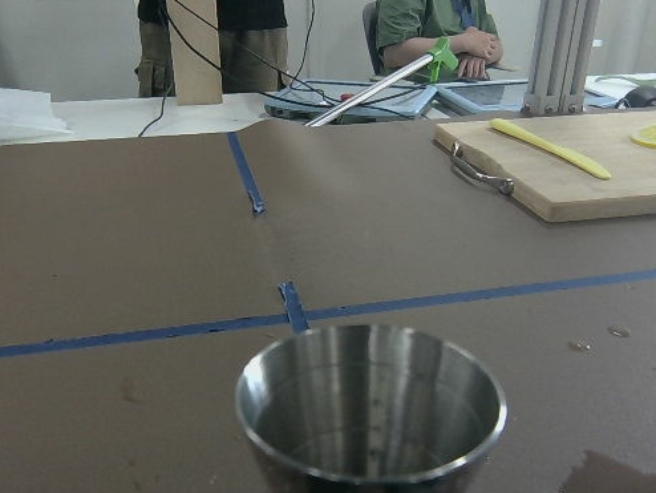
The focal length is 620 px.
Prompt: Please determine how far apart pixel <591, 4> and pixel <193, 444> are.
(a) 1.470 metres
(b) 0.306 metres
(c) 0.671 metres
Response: (c) 0.671 metres

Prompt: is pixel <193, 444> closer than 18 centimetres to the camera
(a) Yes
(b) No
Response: (b) No

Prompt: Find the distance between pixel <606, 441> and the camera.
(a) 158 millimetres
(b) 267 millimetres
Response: (b) 267 millimetres

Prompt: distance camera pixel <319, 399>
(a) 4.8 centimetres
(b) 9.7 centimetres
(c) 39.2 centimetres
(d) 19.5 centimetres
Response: (d) 19.5 centimetres

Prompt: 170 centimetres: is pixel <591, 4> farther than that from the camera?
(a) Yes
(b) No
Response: (b) No

